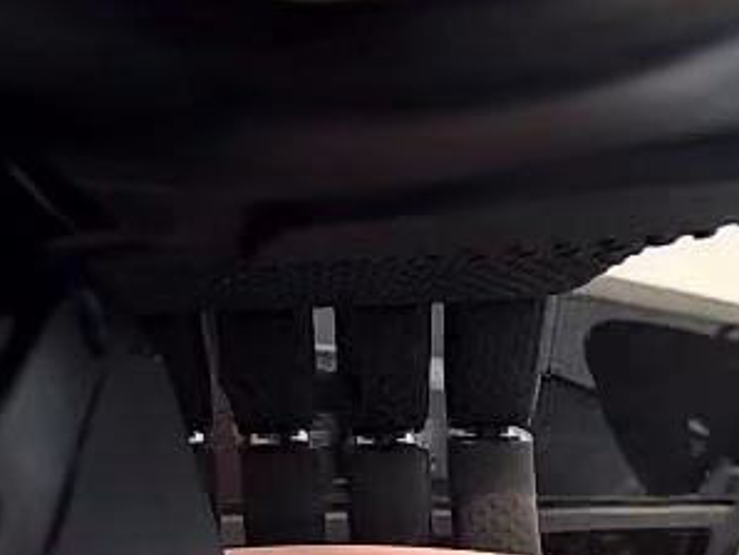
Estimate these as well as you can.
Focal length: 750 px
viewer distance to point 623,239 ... 3.0 inches
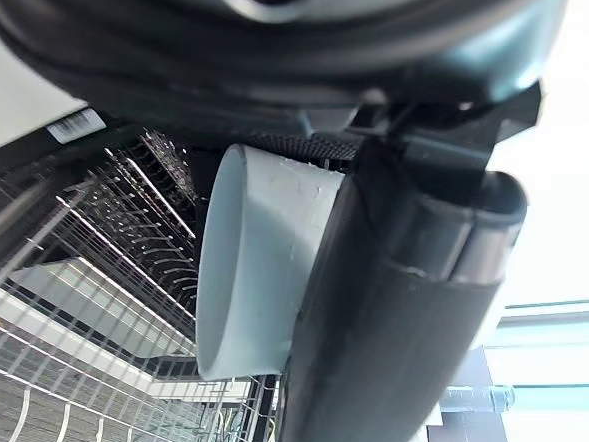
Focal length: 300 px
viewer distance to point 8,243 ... 10.9 inches
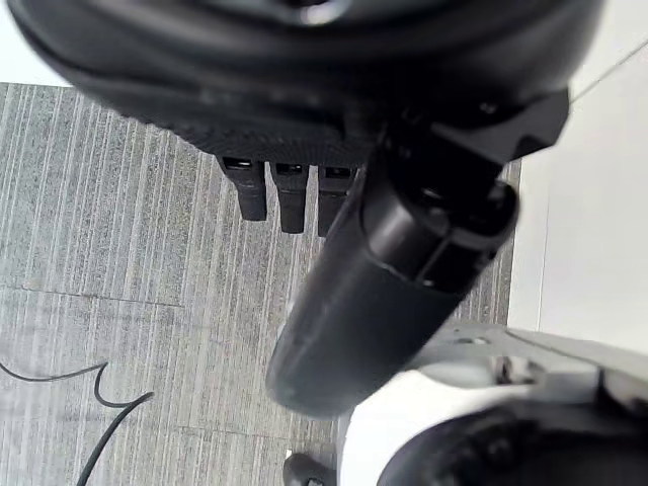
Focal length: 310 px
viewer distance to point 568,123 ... 19.6 inches
